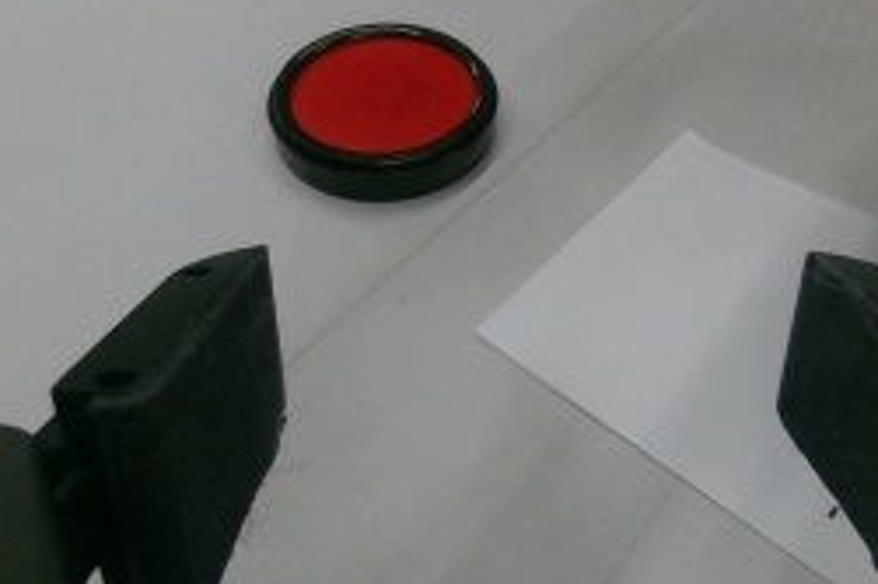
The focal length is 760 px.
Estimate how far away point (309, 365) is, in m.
0.190
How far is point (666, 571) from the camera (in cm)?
16.2
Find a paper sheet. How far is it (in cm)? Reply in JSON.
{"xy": [645, 323], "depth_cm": 19.8}
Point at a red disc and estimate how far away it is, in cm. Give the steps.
Position in the image: (383, 99)
Opposite edges: (292, 94), (477, 94)
Apparent size = 477 - 292 = 185 px
Actual size ~ 5.6 cm
Depth = focal length * actual size / apparent size = 760 * 5.6 / 185 = 23.0 cm
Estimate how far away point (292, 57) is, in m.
0.257
